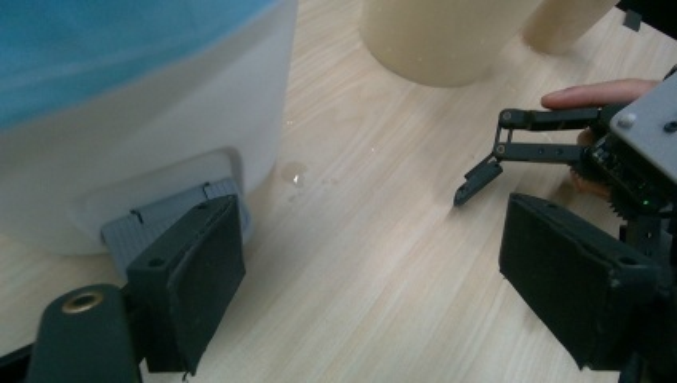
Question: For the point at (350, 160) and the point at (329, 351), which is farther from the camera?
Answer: the point at (350, 160)

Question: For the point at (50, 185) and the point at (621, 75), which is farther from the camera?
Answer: the point at (621, 75)

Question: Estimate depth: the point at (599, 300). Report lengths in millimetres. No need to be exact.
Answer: 65mm

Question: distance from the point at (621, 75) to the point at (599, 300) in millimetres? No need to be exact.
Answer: 445mm

